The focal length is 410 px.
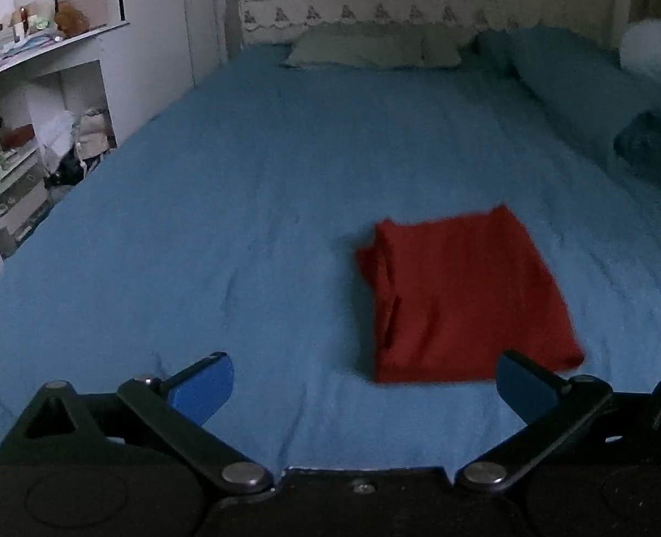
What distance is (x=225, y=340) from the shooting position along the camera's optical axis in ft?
1.377

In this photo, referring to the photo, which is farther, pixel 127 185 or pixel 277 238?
pixel 127 185

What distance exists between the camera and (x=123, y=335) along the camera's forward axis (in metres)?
0.423

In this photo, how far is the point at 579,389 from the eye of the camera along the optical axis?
8.5 cm

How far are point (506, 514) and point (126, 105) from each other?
56.12 inches

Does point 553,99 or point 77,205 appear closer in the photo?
point 77,205

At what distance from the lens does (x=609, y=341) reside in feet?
1.289

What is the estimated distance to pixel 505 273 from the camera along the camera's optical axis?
46.7 centimetres

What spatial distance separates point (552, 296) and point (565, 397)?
15.84 inches

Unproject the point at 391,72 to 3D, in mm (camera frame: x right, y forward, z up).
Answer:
(213, 1342, 712)

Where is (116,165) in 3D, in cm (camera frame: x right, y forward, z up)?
(-47.3, 78.2, 22.0)

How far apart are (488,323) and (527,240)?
18.3 cm

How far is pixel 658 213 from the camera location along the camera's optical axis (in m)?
0.600

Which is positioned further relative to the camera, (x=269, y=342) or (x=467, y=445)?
(x=269, y=342)

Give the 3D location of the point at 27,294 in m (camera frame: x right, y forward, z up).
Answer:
(-0.439, 0.465, -0.041)

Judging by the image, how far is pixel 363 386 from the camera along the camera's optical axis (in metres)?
0.372

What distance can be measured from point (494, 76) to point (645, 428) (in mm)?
1598

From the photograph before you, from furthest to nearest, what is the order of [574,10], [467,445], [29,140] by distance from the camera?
[574,10] → [29,140] → [467,445]

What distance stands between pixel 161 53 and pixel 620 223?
61.89 inches

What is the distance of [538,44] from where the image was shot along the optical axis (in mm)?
1135

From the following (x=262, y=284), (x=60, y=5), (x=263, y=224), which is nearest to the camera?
(x=262, y=284)

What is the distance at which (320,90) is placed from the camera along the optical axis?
45.63 inches

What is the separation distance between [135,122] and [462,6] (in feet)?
5.083
